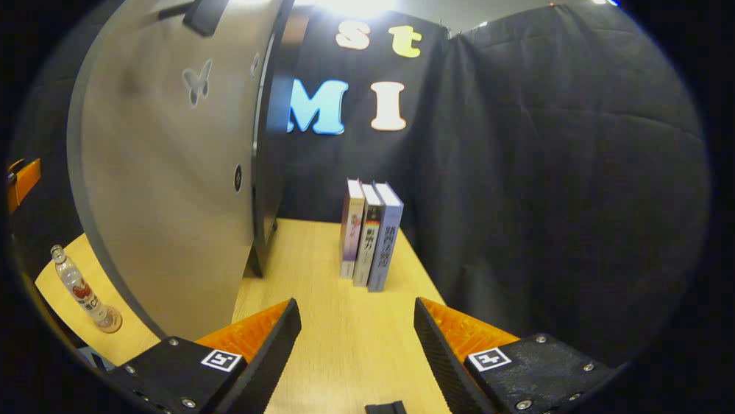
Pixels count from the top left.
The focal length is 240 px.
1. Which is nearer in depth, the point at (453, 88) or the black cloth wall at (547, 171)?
Looks like the black cloth wall at (547, 171).
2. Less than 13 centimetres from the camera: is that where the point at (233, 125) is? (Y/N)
N
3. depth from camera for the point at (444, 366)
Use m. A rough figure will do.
Looks like 0.08 metres.
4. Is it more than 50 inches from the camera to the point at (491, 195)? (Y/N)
N
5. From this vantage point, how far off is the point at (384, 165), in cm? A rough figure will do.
Looks like 100 centimetres.
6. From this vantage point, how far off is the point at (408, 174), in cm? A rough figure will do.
Estimated at 104 centimetres.
